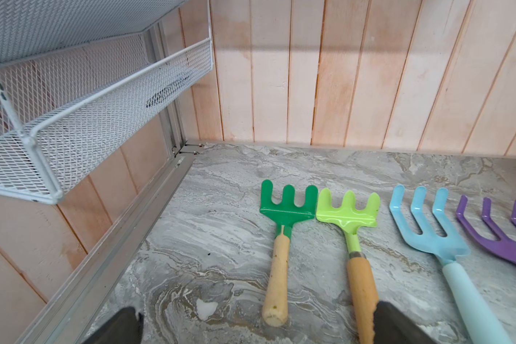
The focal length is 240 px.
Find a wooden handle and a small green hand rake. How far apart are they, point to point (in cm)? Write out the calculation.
Wooden handle: at (361, 283), depth ≈ 22.3 cm
Small green hand rake: at (284, 212), depth ≈ 31.5 cm
Difference in the image plane ≈ 7.7 cm
Depth difference = 31.5 - 22.3 = 9.2 cm
Distance = √(difference in the image plane² + depth difference²) = √(7.7² + 9.2²) = 12.0 cm
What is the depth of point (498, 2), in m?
0.343
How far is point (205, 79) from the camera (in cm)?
47.3
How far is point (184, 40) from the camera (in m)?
0.433
